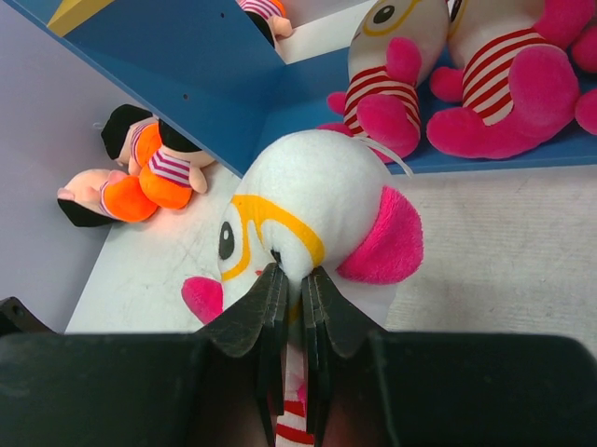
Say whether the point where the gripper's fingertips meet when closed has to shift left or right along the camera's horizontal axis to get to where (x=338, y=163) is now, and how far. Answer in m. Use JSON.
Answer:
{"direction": "right", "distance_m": 0.019}

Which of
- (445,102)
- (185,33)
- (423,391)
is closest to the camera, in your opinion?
(423,391)

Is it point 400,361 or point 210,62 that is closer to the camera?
point 400,361

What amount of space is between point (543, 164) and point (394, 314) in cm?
17.6

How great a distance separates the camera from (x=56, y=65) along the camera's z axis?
0.62m

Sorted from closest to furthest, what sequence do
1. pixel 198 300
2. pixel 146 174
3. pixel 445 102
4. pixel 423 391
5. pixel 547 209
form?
pixel 423 391 → pixel 198 300 → pixel 547 209 → pixel 445 102 → pixel 146 174

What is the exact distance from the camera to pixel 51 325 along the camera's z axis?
62.4 cm

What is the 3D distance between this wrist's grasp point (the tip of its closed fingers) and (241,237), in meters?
0.03

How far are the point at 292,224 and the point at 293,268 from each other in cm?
1.5

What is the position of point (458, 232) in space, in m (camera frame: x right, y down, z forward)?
(0.142, 0.009, 0.320)

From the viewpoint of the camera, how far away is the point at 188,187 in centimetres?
54.8

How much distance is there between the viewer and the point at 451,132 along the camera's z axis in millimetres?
294

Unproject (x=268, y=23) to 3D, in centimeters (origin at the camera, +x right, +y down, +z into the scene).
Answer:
(-4.3, -30.5, 55.9)

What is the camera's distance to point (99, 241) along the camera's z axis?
2.246ft

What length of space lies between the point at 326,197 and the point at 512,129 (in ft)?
0.71

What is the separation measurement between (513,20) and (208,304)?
300mm

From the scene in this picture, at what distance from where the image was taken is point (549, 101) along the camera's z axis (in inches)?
9.32

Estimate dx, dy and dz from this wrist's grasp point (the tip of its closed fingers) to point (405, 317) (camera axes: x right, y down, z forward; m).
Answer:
(0.096, 0.063, 0.166)

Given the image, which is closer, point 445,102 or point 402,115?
point 402,115

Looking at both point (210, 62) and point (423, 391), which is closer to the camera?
point (423, 391)

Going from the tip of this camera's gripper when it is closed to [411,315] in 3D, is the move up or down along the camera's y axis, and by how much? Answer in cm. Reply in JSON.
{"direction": "down", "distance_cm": 6.1}

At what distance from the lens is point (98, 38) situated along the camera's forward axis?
33.7 cm

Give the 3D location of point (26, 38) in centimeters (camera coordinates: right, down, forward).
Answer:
(-43.9, -29.9, 59.0)

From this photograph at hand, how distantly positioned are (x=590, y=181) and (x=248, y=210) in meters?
0.28

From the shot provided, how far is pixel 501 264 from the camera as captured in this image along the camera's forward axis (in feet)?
0.95

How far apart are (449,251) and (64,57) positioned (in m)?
0.70

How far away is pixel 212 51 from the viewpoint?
0.44 meters
